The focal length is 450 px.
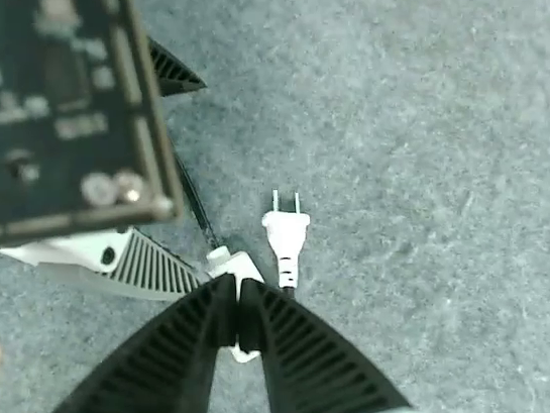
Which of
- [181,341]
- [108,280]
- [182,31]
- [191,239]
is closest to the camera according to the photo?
[181,341]

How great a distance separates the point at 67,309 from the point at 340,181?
15.7 cm

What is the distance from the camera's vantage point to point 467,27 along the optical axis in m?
0.284

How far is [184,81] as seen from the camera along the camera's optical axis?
0.606ft

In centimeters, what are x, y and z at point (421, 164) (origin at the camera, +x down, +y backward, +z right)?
(-2.5, -26.3, 8.4)

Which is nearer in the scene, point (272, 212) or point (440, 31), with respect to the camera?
point (272, 212)

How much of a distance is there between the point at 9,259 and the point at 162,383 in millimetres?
181

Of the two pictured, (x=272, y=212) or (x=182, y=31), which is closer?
(x=272, y=212)

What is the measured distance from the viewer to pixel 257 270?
242mm

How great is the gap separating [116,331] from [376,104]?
0.622 feet

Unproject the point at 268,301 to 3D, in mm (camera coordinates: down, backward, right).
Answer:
(25, -120, -2)

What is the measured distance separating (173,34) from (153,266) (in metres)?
0.162

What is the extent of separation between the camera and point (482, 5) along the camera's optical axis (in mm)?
289

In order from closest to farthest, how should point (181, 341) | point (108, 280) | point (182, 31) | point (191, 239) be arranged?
point (181, 341), point (108, 280), point (191, 239), point (182, 31)

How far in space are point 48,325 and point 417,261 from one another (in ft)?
0.632

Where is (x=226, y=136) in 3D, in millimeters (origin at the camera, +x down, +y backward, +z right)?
(-39, -255, -27)

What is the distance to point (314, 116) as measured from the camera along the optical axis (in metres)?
0.262

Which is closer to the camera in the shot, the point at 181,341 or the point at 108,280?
the point at 181,341

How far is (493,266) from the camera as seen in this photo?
25.4 centimetres

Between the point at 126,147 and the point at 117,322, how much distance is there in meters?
0.177

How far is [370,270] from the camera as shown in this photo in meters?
0.245

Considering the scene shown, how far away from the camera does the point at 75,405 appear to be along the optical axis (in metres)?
0.080

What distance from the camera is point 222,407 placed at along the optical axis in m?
0.228
